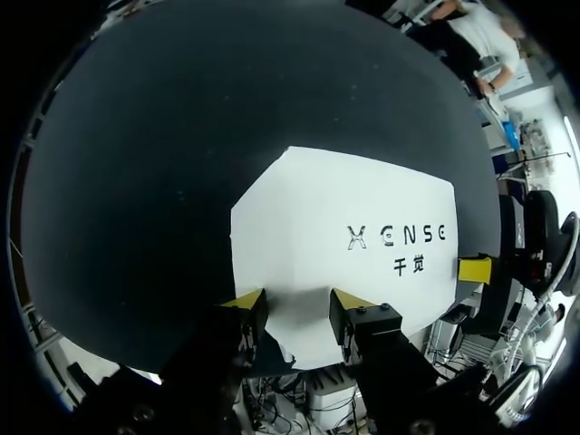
Input: What's the depth to pixel column 262, row 99?
Output: 16 centimetres
Input: How far away from the viewer does pixel column 322, row 80 sit?
Output: 18 centimetres
Input: Quick check: how far is pixel column 139, row 275 from pixel column 334, row 354?
Output: 19 centimetres
Input: What is the depth value of pixel column 334, row 354?
Output: 15 centimetres
Input: Tell which is farther away: pixel column 404, row 106 or pixel column 238, row 258.
Output: pixel column 404, row 106
Input: Is pixel column 139, row 275 nearer to the point the photo was taken from than pixel column 282, row 350? Reply YES or NO.
Output: YES
